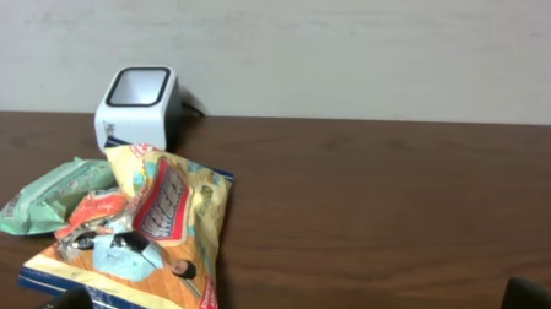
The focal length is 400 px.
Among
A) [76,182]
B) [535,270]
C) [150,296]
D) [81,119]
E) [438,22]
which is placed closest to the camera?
[150,296]

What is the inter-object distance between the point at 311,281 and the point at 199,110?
0.384m

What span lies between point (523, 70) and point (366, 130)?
22.9 cm

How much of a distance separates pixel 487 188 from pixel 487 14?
0.786 feet

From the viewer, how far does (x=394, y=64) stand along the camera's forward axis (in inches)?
21.87

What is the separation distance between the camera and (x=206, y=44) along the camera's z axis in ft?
1.894

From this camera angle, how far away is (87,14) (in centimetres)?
58.1

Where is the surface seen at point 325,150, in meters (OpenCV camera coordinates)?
(0.066, -0.005, 0.514)

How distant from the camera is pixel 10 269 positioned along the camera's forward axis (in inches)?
13.48

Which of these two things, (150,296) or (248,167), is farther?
(248,167)

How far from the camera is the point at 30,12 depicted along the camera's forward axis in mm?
592

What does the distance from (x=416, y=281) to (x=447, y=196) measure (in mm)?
136

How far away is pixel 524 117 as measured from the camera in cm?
56.5

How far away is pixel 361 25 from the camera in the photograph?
53.8 centimetres

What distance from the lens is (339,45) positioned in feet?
1.817

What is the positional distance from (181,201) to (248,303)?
98 mm

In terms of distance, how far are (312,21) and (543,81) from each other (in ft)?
1.082

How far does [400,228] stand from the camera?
1.209 ft

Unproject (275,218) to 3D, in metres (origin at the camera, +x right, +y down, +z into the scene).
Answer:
(0.001, 0.064, 0.391)

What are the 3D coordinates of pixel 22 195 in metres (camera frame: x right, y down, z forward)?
(-0.230, 0.038, 0.369)

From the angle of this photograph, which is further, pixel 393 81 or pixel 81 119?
pixel 81 119

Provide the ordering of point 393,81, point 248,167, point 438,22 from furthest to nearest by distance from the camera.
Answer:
1. point 393,81
2. point 438,22
3. point 248,167

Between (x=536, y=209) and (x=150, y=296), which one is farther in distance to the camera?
(x=536, y=209)
